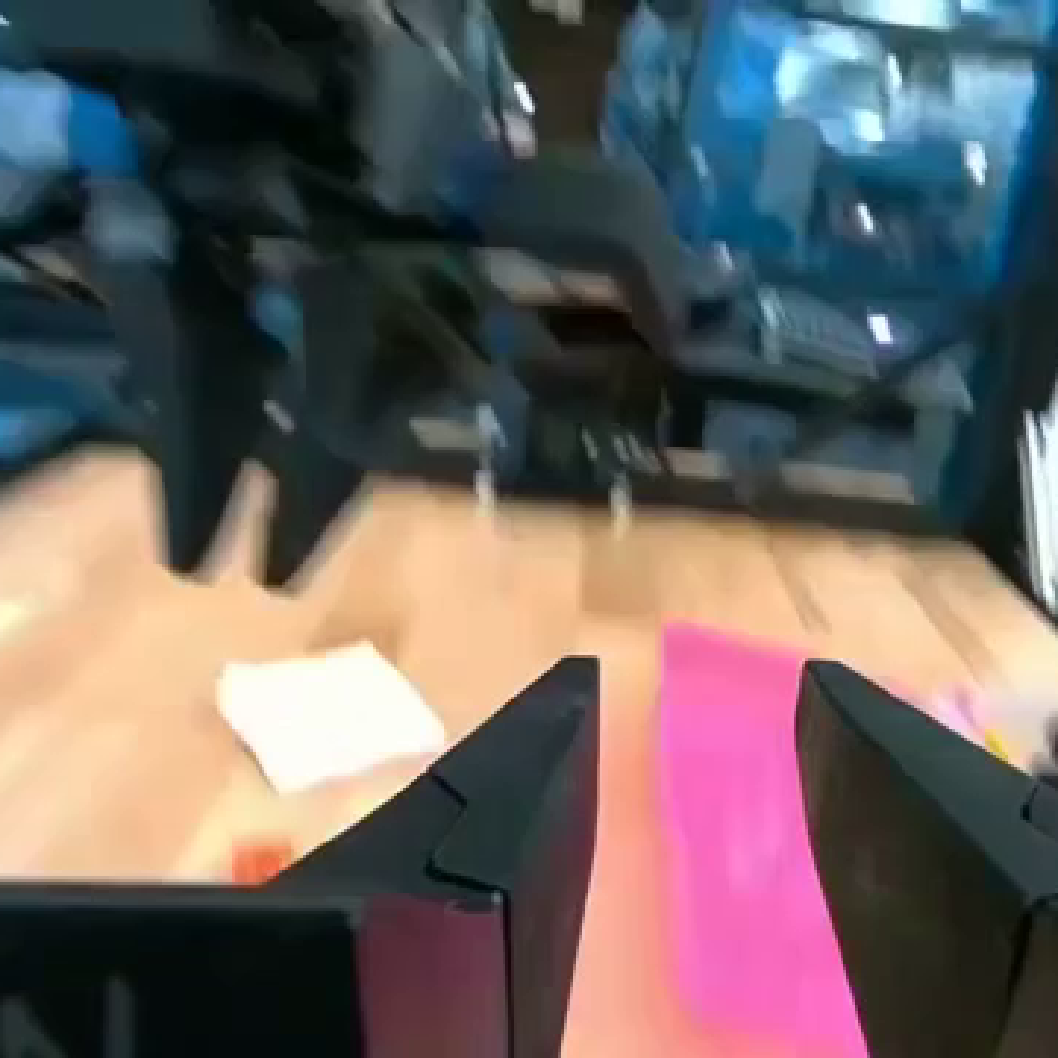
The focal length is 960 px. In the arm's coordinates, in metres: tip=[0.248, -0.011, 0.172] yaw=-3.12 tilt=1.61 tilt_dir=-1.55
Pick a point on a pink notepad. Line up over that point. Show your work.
Pink notepad: at (756, 944)
Spot straight below the gripper: below the image
Error right in the image ≈ 0.064 m
Error up in the image ≈ 0.170 m
Image right, in the arm's axes = (cos(yaw), sin(yaw)) = (cos(-3.12), sin(-3.12)) = (-1.000, -0.022)
Image up, in the arm's axes = (-sin(yaw), cos(yaw)) = (0.022, -1.000)
Move = error right · image right + error up · image up = 0.064 · (-1.000, -0.022) + 0.170 · (0.022, -1.000) = (-0.060, -0.171) m
Goal = tip + move = (0.248, -0.011) + (-0.060, -0.171) = (0.188, -0.182) m
Distance to move = √((-0.060)² + (-0.171)²) = 0.181 m
Lined up before moving (within 0.02 m)? 0.181 ≥ 0.02, so no
